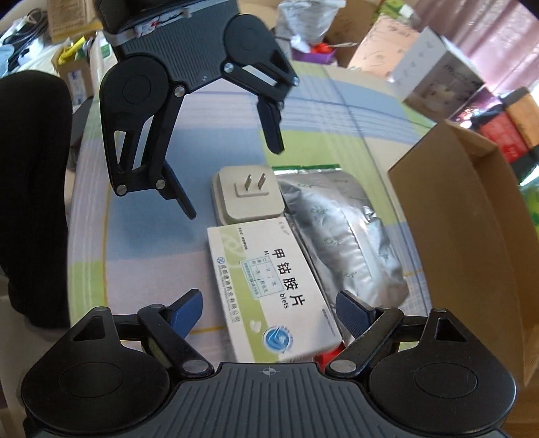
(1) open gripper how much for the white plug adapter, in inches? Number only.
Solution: 2.2
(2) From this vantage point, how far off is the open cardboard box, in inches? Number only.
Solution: 7.9
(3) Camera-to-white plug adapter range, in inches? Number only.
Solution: 7.9
